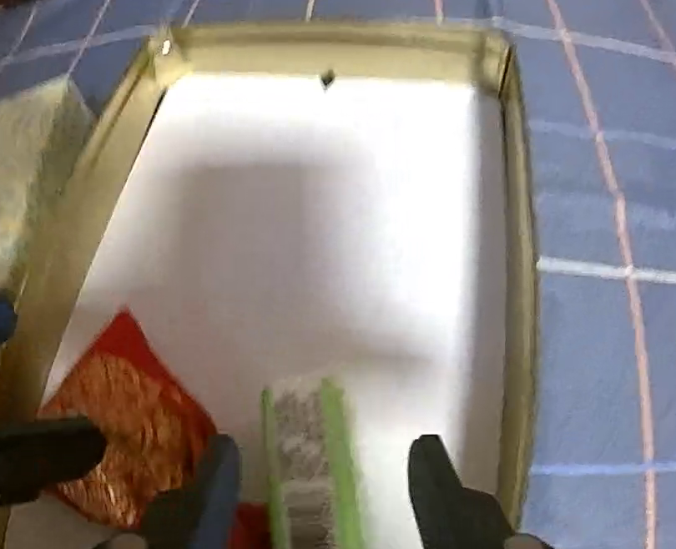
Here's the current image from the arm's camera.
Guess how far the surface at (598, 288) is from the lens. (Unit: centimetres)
21.9 centimetres
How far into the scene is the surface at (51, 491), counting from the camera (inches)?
6.5 inches
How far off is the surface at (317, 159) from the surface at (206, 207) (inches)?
2.4 inches
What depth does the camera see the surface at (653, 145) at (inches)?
10.1 inches
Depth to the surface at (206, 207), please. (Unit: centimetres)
24.6 centimetres
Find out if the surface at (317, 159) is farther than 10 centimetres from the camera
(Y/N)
Y
